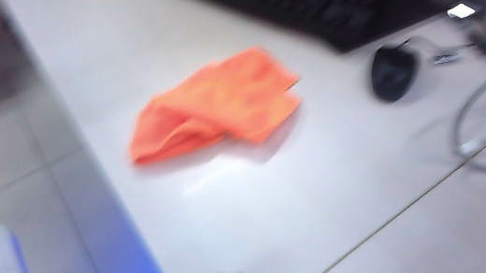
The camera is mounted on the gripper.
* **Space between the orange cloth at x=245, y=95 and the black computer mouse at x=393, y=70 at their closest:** 9.8 centimeters
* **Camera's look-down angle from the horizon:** 50 deg
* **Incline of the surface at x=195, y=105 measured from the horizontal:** 13 deg
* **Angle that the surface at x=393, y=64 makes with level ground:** 10 deg
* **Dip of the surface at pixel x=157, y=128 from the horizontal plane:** 20 deg
